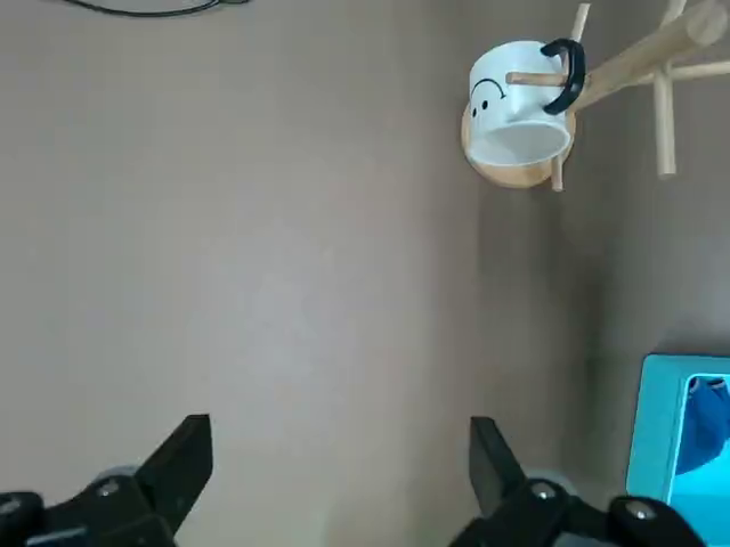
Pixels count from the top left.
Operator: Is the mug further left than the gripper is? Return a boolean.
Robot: false
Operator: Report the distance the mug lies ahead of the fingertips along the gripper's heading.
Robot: 27.0 cm
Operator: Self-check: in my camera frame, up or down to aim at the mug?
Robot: up
